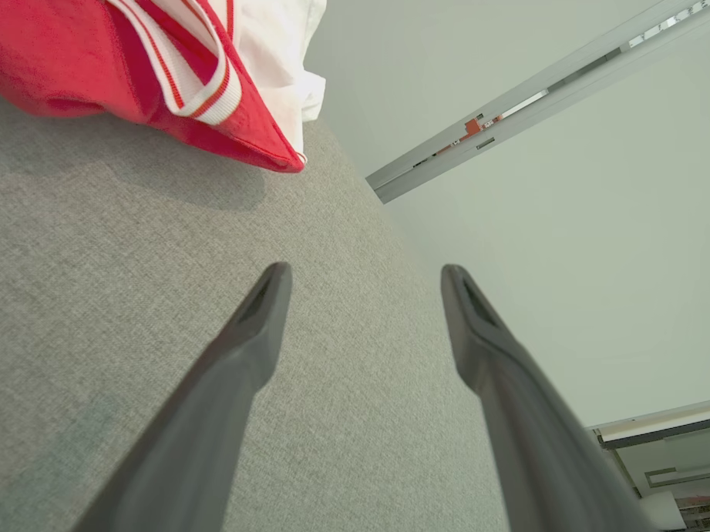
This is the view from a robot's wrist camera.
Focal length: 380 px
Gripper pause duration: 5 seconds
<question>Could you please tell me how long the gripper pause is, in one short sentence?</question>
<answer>The gripper pause is 5 seconds.</answer>
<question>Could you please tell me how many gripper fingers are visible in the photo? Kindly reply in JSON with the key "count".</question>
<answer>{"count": 2}</answer>
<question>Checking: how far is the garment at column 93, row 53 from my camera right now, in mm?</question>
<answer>130</answer>
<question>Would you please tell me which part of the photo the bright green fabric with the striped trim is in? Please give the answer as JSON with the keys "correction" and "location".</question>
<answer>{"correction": "The fabric with the striped trim is red, not green.", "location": "upper left"}</answer>
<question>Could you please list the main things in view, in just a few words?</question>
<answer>Red and white fabric, gripper fingers, grey surface, pale panels.</answer>
